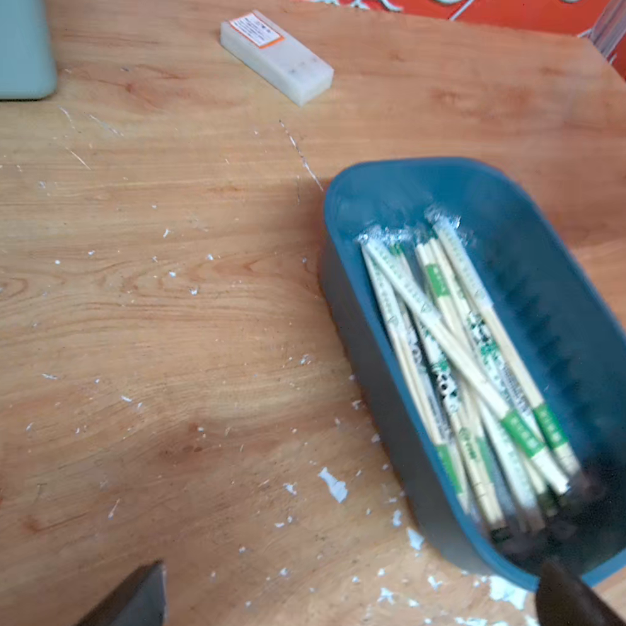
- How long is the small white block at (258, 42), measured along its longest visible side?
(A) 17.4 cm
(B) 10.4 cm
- (B) 10.4 cm
